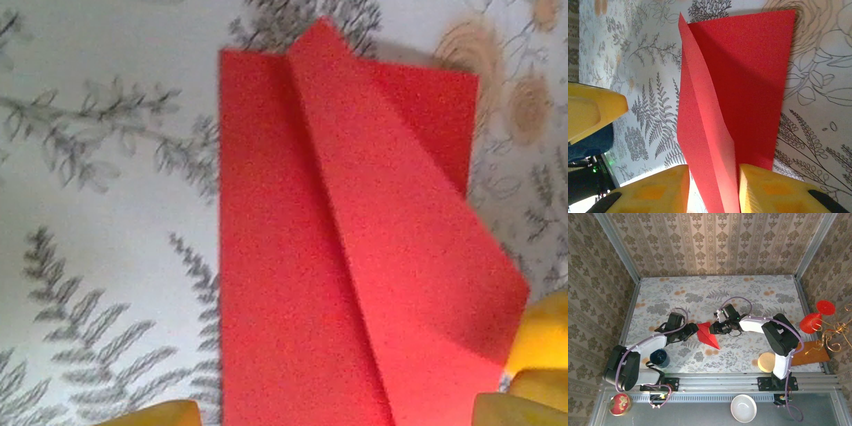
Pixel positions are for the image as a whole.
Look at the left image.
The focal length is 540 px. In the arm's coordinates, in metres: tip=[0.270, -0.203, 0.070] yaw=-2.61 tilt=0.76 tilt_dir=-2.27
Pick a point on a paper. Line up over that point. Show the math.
Paper: pixel (336, 309)
Spot straight below the gripper: (190, 330)
Offset right in the image ≈ 0.042 m
Offset up in the image ≈ -0.004 m
Image right, in the arm's axes = (cos(yaw), sin(yaw)) = (cos(-2.61), sin(-2.61)) = (-0.862, -0.507)
Image up, in the arm's axes = (-sin(yaw), cos(yaw)) = (0.507, -0.862)
Move = offset right × image right + offset up × image up = 0.042 × (-0.862, -0.507) + (-0.004) × (0.507, -0.862) = (-0.038, -0.018) m
Goal = tip + move = (0.270, -0.203) + (-0.038, -0.018) = (0.232, -0.221) m
Distance to move = √((-0.038)² + (-0.018)²) = 0.042 m
Lined up already (within 0.02 m)? 0.042 ≥ 0.02, so no
